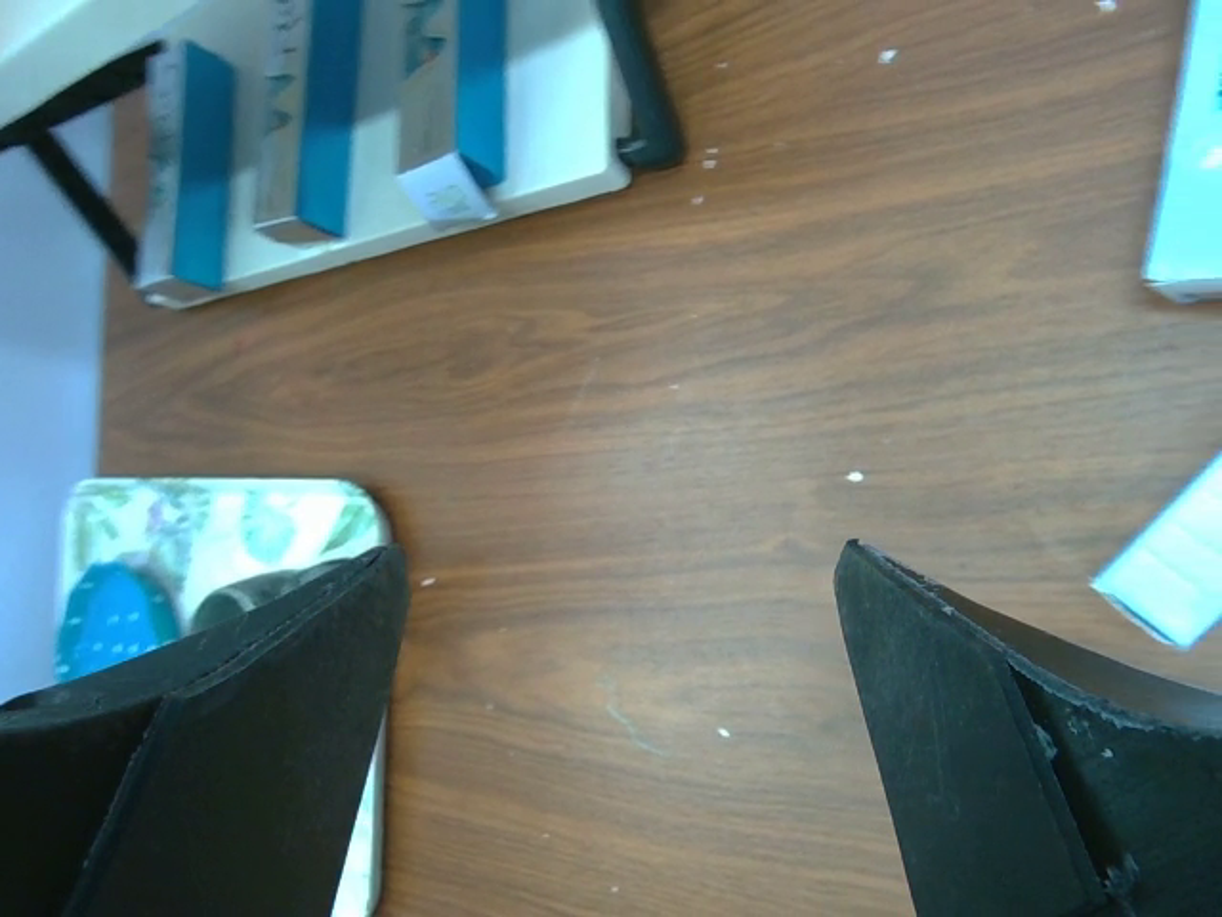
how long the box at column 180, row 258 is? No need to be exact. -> 19 centimetres
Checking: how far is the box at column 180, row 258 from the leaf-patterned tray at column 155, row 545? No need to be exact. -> 25 centimetres
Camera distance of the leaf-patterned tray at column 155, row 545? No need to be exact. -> 64 centimetres
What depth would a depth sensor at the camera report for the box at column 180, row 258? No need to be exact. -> 54 centimetres
